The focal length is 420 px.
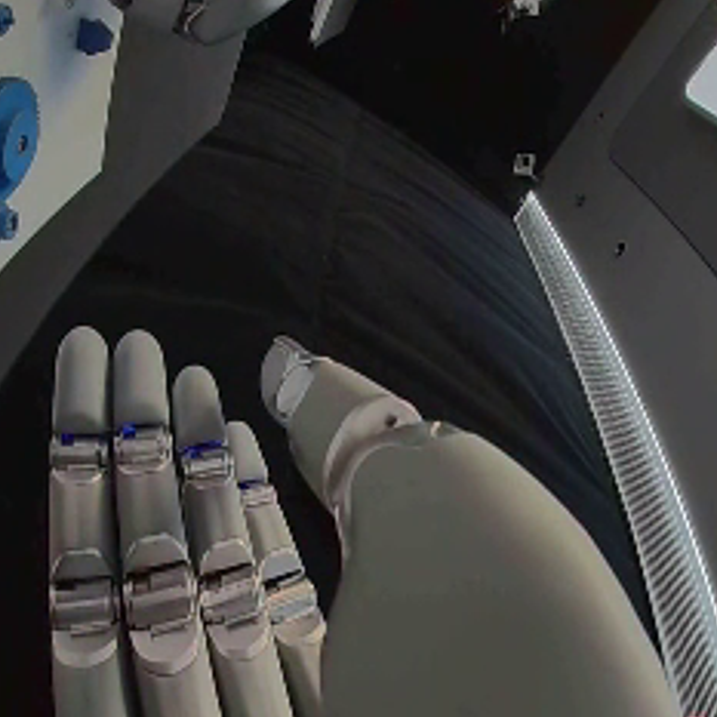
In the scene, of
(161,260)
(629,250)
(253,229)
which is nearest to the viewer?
(161,260)

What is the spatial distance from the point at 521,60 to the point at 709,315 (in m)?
1.861

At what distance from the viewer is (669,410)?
4.367 ft

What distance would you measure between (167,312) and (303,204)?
2.072ft

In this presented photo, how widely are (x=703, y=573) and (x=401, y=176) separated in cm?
178.6

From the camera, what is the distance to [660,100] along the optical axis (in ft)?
6.268

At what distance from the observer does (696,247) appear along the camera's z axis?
1450 millimetres

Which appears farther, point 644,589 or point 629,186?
point 629,186

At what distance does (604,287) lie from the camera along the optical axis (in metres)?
1.893

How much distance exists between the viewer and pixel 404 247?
1428 mm

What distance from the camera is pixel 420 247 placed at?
1511 millimetres

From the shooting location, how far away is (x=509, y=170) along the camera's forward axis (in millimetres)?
2899

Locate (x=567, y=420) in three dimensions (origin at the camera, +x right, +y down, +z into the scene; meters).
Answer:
(0.764, 0.150, 1.401)

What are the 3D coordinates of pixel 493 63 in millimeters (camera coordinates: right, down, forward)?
(850, -1607, 2510)

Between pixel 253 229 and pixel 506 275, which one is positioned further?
pixel 506 275

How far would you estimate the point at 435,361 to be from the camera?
3.563 feet

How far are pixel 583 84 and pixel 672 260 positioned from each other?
4.872 ft

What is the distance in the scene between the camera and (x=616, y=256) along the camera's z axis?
188.7 centimetres

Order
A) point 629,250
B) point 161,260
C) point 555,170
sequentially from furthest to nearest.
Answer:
1. point 555,170
2. point 629,250
3. point 161,260

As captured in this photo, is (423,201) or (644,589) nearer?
(644,589)

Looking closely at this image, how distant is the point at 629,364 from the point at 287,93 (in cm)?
181.7

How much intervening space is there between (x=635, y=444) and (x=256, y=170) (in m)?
1.532

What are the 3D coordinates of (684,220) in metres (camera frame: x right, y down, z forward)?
(1.445, -0.601, 1.553)
